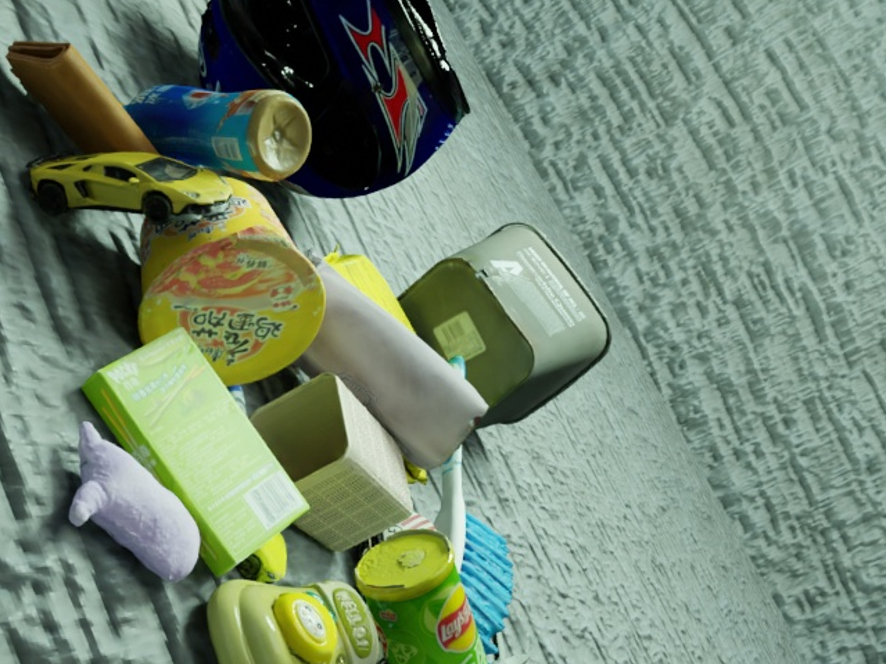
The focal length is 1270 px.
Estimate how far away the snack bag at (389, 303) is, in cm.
124.1
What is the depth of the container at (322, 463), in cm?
100.1
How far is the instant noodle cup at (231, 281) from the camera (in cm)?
96.2
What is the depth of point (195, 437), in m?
0.842
